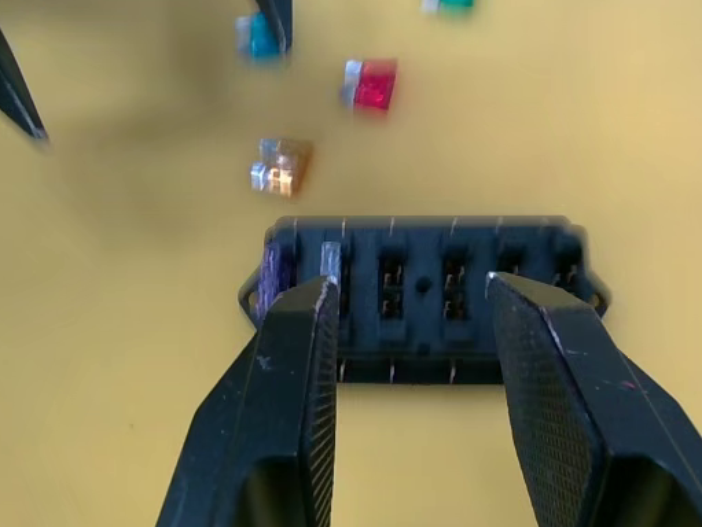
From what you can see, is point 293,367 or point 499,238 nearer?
point 293,367

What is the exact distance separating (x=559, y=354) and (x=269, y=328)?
38 mm

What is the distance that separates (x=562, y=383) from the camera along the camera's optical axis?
0.064 meters

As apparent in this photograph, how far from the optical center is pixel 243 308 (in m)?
0.171

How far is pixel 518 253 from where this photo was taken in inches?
6.10

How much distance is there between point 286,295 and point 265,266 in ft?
0.247

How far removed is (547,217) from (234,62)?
122mm

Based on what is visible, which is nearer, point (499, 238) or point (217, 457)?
point (217, 457)

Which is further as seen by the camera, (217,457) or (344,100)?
(344,100)

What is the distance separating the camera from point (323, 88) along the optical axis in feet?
0.610

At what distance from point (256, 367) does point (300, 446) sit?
13 mm

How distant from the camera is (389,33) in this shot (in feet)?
0.615

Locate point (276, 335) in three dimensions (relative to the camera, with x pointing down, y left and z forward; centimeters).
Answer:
(1.0, 1.0, 7.2)

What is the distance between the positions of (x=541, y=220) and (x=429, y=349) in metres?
0.058

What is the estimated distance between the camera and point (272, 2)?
0.484 ft

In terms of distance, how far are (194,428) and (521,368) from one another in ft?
0.158

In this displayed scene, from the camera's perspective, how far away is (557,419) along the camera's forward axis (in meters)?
0.066

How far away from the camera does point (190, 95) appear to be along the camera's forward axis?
0.614 ft

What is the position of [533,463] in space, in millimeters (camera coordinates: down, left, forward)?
(29, -26, 77)

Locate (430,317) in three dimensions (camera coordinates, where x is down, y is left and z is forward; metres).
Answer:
(0.016, -0.023, 0.154)

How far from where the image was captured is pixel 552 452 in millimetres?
69
